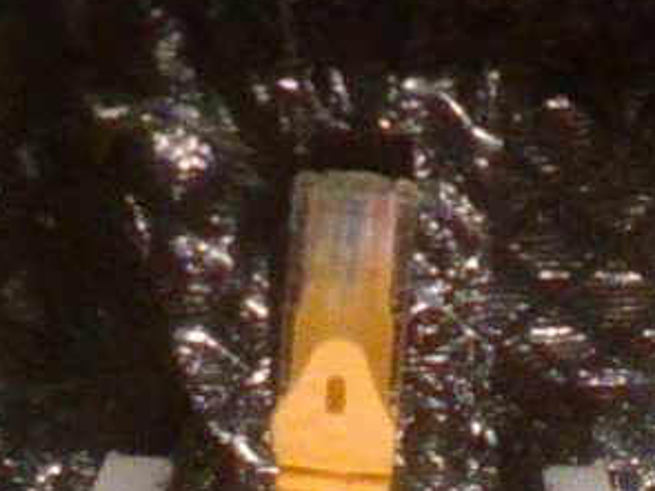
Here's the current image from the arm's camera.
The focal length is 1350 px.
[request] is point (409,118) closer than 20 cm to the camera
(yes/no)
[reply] yes
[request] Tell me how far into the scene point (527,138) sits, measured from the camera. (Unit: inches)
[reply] 4.8
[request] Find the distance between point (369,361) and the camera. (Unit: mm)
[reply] 123
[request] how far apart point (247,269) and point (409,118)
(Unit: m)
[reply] 0.021
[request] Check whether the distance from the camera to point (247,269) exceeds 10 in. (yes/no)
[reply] no
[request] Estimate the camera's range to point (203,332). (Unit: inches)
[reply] 5.1
